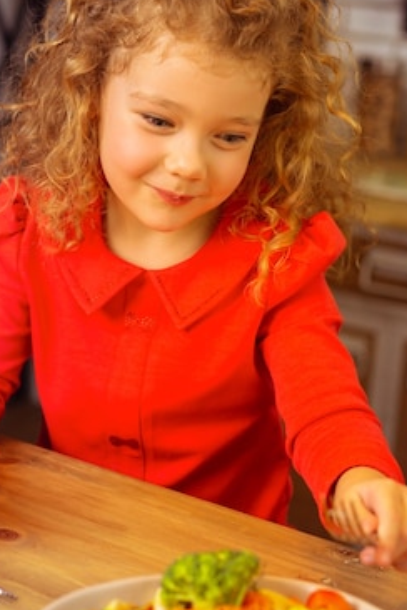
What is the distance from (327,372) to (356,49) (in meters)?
2.15

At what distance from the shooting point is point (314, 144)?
4.93ft

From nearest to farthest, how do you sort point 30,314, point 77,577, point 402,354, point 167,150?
point 77,577, point 167,150, point 30,314, point 402,354

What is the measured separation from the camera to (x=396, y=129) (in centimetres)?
334

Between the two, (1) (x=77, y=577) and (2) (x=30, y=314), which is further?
(2) (x=30, y=314)

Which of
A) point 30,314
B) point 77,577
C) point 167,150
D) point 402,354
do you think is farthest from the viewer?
point 402,354

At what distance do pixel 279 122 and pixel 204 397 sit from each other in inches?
13.5

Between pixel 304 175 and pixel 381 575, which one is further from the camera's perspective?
pixel 304 175

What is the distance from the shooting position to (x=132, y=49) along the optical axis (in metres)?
1.34

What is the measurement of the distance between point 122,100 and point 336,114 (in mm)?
299

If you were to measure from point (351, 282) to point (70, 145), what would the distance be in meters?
1.32

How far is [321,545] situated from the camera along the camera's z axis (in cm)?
114

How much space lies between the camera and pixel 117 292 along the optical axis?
4.86 feet

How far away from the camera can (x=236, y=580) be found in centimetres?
91

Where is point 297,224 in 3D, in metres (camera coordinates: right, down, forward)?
(0.11, -0.10, 1.48)

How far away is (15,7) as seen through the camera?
3.78 meters

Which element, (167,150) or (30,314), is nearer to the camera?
(167,150)

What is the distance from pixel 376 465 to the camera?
1.18 meters

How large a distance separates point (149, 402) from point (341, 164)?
0.38 metres

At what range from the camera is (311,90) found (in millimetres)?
1451

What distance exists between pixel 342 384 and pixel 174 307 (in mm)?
253

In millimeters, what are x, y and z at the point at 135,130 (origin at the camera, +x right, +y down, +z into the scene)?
(-71, -183, 1305)

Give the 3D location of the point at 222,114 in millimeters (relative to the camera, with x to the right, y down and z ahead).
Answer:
(20, -195, 1274)
